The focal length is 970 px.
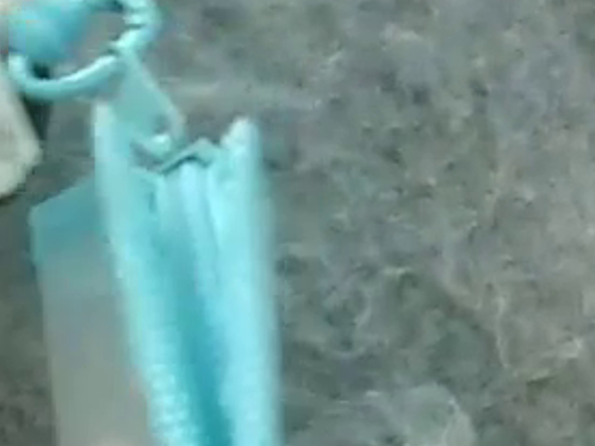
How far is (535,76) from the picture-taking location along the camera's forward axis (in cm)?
21.7

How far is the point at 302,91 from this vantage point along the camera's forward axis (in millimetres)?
209

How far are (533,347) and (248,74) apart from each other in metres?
0.085

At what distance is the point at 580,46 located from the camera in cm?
21.9

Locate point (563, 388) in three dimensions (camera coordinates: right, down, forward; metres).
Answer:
(0.059, 0.037, 0.212)

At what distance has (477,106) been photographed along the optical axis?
0.704 ft

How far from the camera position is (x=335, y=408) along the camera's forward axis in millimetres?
204

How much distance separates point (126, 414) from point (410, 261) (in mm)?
68

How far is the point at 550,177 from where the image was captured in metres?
0.216

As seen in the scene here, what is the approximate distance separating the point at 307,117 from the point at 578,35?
6.3 centimetres

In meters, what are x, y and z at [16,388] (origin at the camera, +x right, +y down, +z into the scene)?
(-0.057, 0.034, 0.196)

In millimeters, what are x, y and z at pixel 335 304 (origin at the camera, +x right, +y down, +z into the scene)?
(8, 17, 206)

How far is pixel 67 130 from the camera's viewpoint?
0.660 ft

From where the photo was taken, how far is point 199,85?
206mm

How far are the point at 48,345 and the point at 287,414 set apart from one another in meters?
0.052

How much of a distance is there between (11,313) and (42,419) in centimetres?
2.2

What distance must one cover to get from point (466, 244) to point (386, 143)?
0.028 metres

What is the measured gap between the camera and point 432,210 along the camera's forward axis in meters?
0.211
